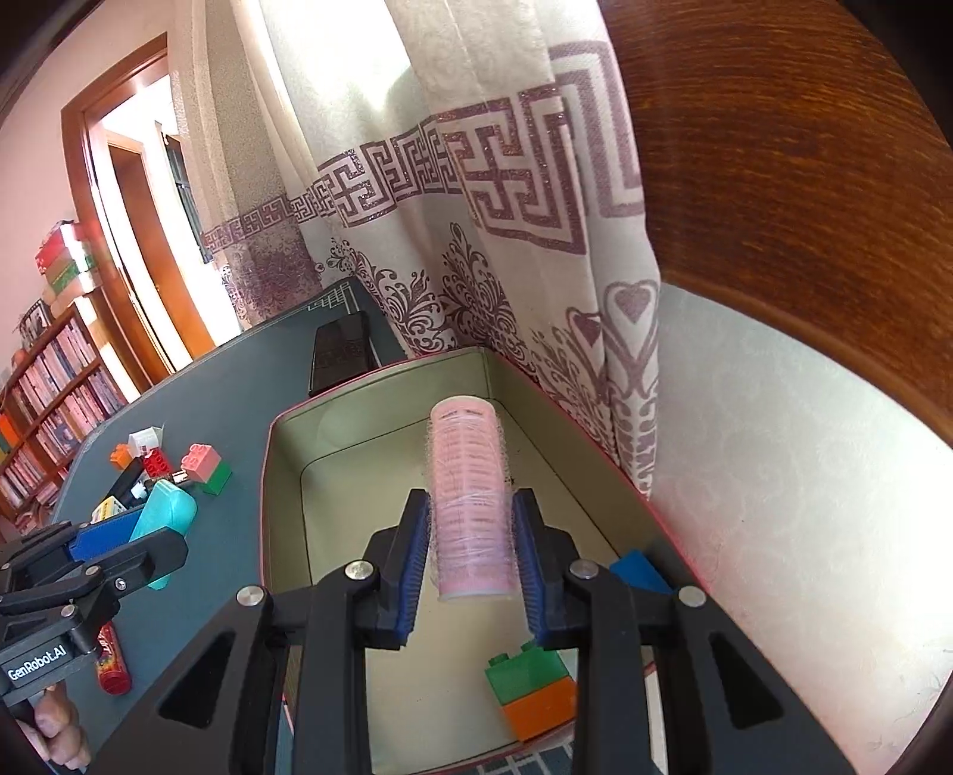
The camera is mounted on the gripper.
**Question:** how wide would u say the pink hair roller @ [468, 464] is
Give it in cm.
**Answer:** 2.5 centimeters

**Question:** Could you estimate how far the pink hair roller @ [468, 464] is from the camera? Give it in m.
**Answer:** 0.116 meters

